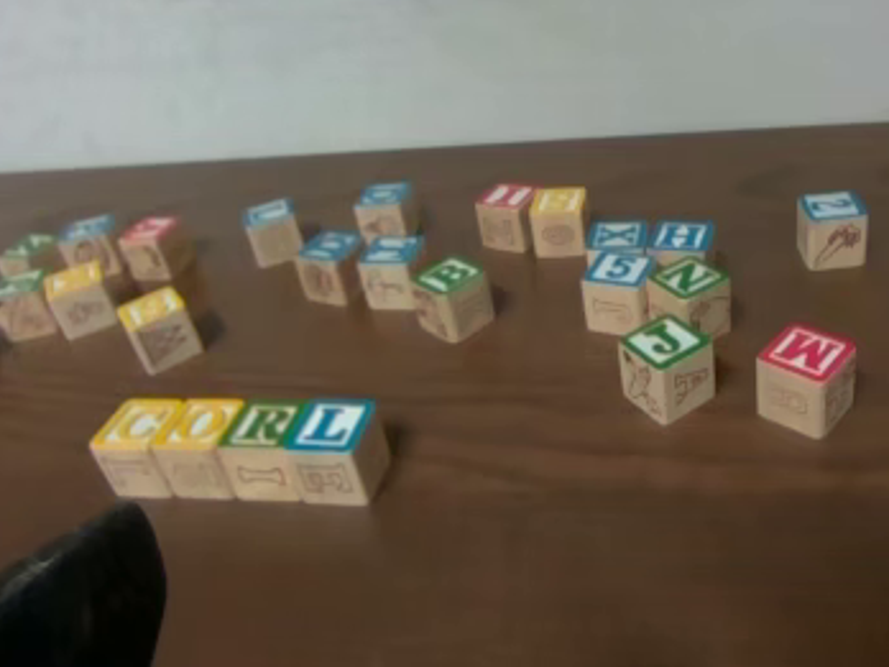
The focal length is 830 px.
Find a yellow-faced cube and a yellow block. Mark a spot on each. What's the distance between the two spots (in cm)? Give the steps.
Yellow-faced cube: at (187, 443), depth ~ 33.9 cm
Yellow block: at (146, 415), depth ~ 35.9 cm
Difference in the image plane ~ 2.8 cm
Depth difference = 35.9 - 33.9 = 2.0 cm
Straight-line distance = sqrt(difference in the image plane**2 + depth difference**2) = sqrt(2.8**2 + 2.0**2) = 3.4 cm
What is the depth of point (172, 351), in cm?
43.9
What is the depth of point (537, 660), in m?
0.27
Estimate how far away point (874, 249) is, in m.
0.45
